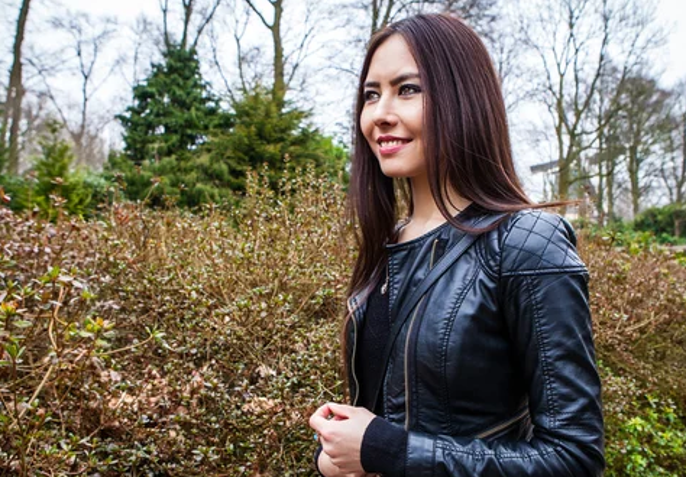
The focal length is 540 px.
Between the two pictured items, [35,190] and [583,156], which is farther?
[583,156]

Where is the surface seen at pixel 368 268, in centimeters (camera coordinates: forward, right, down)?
(156, 7, 9)

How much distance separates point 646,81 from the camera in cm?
1943

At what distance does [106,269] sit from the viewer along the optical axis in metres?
3.24

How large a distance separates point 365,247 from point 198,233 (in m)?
2.61

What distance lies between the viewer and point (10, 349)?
1450 mm

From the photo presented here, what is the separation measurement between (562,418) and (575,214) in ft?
23.6

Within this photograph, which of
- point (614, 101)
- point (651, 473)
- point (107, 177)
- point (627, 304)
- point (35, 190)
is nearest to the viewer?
point (651, 473)

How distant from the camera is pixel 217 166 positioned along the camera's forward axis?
9359 mm

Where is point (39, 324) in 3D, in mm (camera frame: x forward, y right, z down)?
(2196, -1241, 353)

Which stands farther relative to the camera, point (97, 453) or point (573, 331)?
point (97, 453)

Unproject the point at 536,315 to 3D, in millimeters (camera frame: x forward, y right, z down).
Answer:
(1003, 359, 144)

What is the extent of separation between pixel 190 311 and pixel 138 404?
2.75ft

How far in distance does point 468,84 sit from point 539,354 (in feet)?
2.05

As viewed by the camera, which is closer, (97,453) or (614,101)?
(97,453)

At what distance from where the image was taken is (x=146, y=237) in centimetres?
368

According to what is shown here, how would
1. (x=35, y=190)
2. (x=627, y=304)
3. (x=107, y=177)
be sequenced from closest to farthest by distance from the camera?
(x=627, y=304), (x=35, y=190), (x=107, y=177)

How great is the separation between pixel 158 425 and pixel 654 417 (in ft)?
9.15

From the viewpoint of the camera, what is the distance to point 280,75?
564 inches

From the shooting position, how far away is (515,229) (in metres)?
1.09

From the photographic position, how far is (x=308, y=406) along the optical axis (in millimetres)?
2348

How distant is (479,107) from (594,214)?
6.57 meters

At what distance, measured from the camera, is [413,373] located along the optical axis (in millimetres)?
1110
